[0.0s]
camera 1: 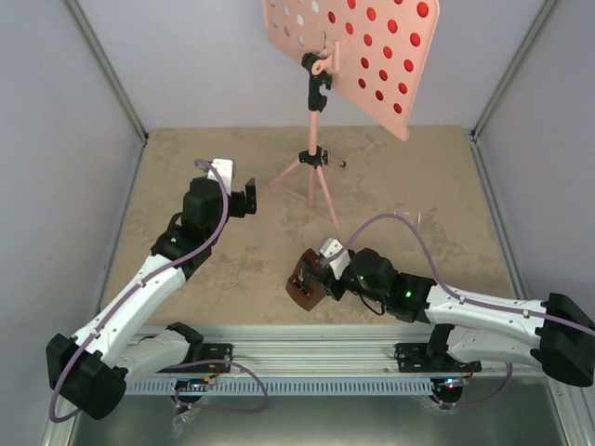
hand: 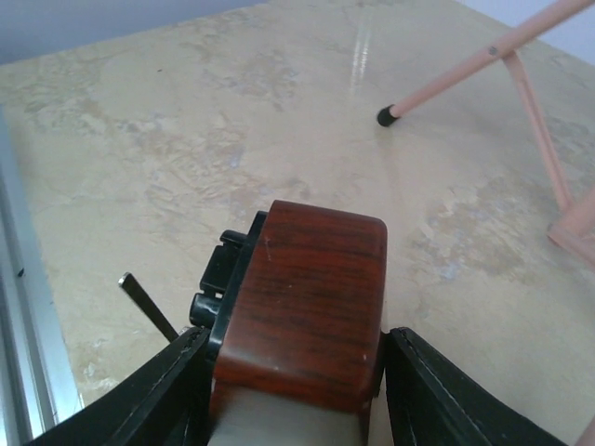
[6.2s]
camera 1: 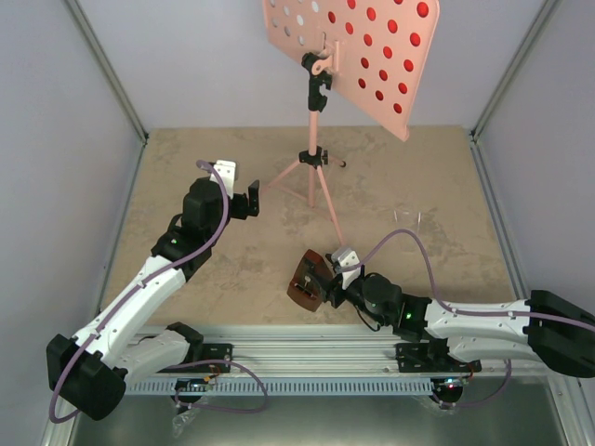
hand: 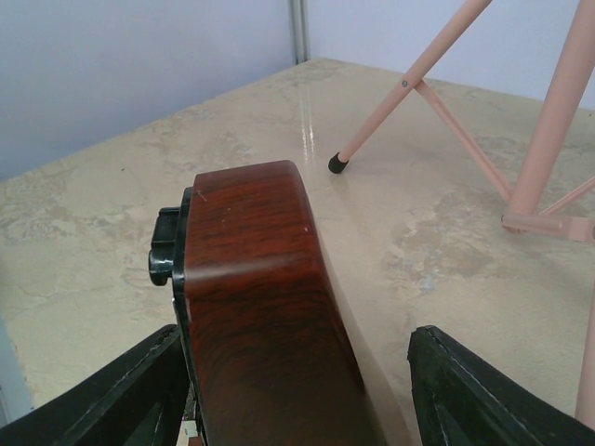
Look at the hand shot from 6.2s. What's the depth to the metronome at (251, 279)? about 6.3 cm
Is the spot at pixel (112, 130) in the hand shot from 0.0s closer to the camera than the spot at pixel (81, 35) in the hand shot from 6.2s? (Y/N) Y
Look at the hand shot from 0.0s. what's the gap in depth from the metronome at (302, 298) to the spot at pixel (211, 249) about 23.4 cm
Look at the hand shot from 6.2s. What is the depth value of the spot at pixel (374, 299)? about 29.5 cm
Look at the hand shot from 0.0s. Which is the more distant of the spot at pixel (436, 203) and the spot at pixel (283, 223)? the spot at pixel (436, 203)
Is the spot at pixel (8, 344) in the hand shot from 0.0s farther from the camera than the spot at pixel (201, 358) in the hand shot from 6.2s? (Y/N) Y
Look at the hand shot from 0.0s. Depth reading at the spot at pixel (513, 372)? about 24.6 cm
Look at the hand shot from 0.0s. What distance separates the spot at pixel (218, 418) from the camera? about 7.5 cm
